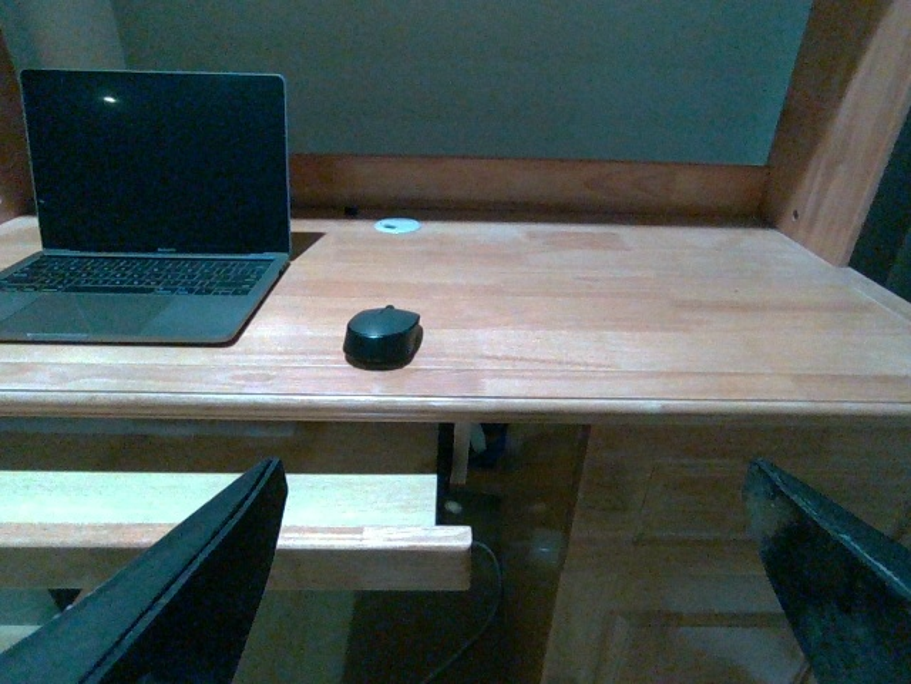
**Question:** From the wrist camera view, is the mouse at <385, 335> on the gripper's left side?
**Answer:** Yes

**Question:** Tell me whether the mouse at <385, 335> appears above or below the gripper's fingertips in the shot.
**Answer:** Above

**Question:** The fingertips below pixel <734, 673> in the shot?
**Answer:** No

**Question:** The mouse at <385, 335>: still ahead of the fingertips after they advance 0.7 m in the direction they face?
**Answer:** No

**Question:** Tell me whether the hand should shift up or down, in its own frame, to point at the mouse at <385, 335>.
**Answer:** Down

